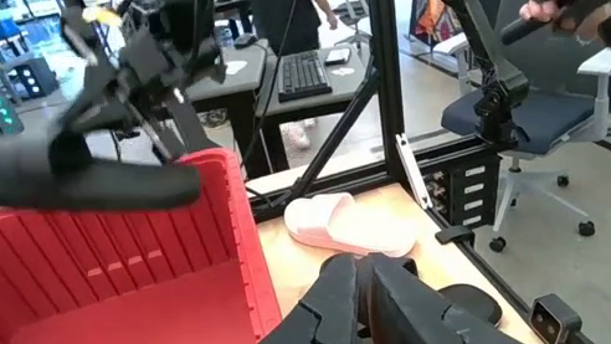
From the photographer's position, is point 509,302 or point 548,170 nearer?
point 509,302

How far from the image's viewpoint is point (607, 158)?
2.205m

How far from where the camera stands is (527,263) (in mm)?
1643

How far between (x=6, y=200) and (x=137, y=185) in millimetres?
128

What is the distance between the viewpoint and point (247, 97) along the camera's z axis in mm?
1160

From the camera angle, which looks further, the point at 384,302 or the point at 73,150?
the point at 73,150

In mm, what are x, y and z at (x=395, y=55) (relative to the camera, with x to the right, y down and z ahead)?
(159, -204, 711)

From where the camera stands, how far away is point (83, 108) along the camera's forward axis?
0.426 metres

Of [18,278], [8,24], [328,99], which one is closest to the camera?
[18,278]

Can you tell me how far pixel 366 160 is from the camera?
0.898 metres

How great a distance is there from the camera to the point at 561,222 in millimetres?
1816

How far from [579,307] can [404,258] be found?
1.217m

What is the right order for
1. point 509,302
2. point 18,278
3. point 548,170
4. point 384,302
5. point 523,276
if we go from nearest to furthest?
1. point 384,302
2. point 509,302
3. point 18,278
4. point 523,276
5. point 548,170

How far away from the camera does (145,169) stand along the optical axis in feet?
1.407

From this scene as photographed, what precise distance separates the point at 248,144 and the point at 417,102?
2626 millimetres

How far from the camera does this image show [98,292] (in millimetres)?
661

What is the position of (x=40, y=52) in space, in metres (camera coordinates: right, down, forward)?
(-3.253, -1.458, 5.131)

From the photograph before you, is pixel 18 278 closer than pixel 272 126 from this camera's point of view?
Yes

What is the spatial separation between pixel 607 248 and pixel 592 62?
32.05 inches

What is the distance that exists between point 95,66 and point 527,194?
2126 mm

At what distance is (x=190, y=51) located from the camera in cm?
45.9

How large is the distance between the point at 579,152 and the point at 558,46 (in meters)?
0.934

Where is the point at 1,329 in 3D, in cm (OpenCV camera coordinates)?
(-46.5, 24.2, 61.6)
